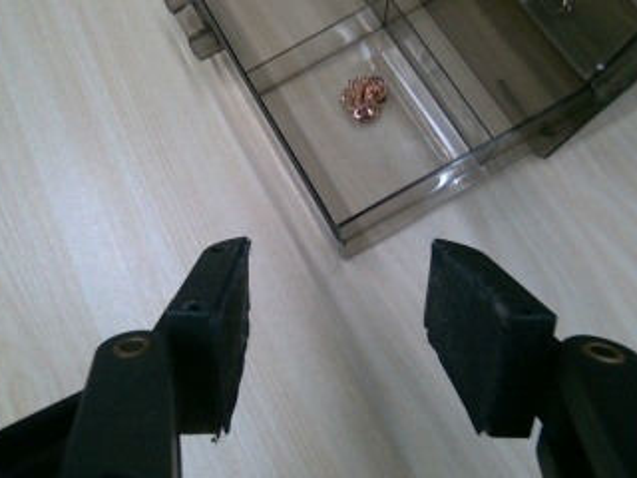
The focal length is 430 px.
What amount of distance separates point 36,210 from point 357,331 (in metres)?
0.14

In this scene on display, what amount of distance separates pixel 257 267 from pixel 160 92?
3.52 inches

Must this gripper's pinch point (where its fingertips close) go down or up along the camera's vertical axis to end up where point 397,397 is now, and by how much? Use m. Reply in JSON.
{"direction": "down", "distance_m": 0.051}

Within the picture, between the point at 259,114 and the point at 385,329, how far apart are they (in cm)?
10.1

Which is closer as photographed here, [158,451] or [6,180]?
[158,451]

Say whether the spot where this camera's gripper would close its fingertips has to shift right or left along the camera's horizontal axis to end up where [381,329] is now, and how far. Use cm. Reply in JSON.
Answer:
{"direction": "right", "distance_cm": 2.0}

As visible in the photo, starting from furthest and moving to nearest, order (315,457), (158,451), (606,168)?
(606,168) → (315,457) → (158,451)

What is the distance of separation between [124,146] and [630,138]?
0.675 feet

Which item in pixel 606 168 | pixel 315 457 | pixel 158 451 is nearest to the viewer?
pixel 158 451

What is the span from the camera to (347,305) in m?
0.16

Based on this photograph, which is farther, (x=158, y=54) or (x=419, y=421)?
(x=158, y=54)

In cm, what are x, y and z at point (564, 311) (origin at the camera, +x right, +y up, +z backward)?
(9.0, -2.7, -16.3)

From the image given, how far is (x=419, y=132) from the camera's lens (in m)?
0.18

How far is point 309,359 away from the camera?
0.16 m

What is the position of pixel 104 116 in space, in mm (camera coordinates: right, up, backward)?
(-93, 53, -182)

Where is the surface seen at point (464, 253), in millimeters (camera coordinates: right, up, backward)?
(30, -3, -92)

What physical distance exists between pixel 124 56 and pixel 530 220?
0.18 m

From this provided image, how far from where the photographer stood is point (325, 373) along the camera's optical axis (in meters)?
0.16

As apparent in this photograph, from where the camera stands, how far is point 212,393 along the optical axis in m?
0.07

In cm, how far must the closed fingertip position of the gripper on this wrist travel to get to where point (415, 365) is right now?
6.9

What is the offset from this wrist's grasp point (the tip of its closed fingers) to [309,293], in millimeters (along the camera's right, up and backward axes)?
(-6, -14, -52)

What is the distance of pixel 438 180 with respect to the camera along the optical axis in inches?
6.85

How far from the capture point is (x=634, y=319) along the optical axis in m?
0.16

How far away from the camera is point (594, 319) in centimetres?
16.3

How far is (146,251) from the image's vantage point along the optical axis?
0.555 feet

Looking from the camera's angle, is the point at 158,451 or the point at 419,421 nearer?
the point at 158,451

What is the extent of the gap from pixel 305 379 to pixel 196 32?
0.14 m
